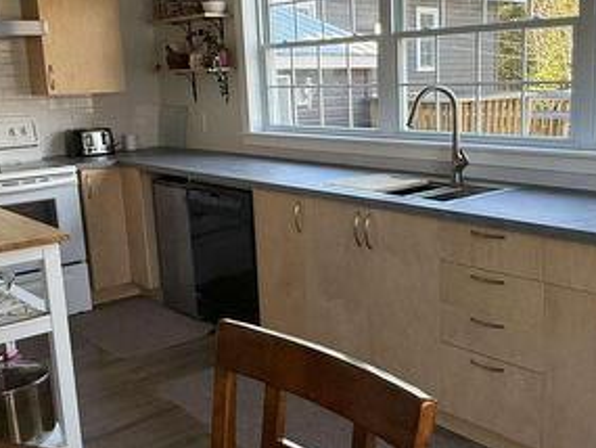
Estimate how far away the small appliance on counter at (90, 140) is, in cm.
462.5
